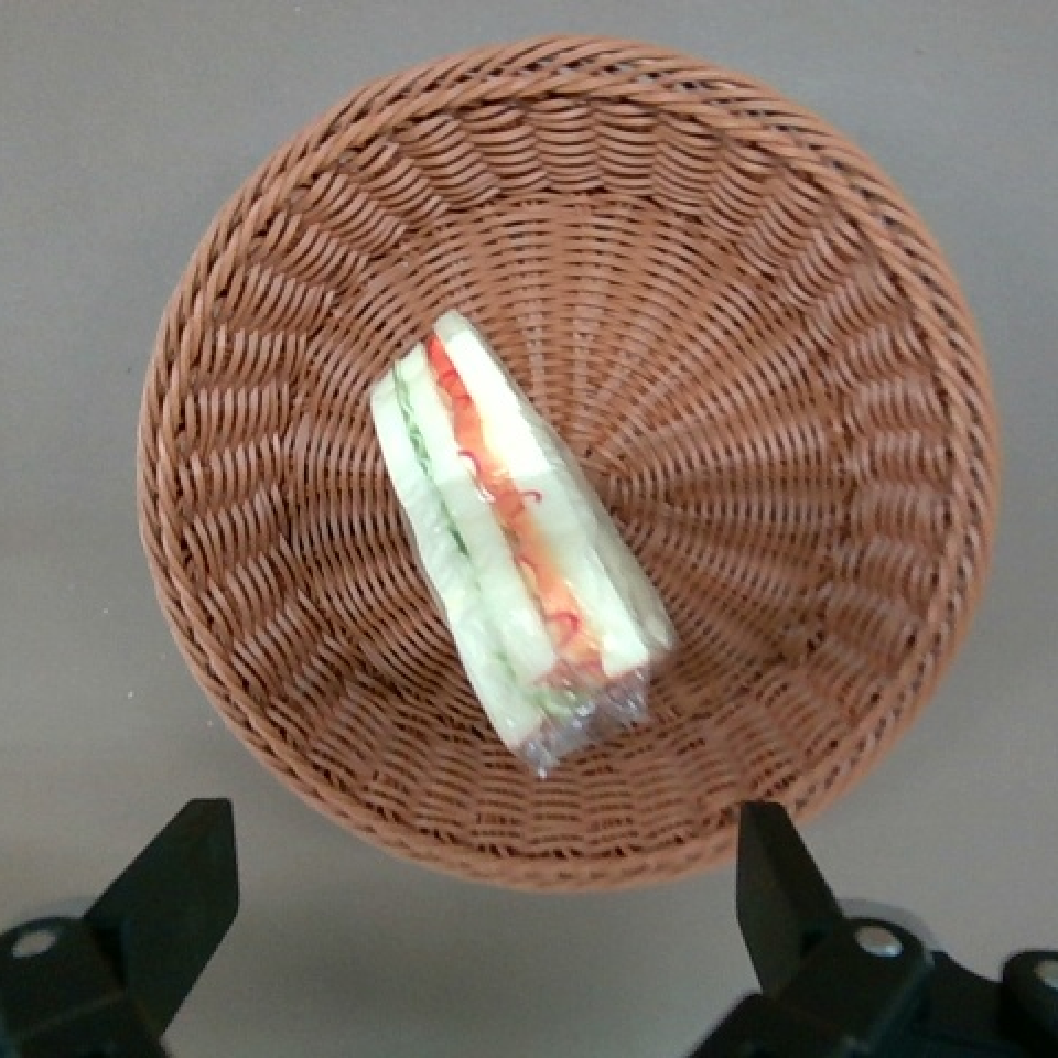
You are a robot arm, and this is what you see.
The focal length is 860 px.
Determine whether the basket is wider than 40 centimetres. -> No
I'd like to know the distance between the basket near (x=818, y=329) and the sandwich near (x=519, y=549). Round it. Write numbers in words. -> Fifteen centimetres
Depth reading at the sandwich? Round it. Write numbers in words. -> Twenty-five centimetres
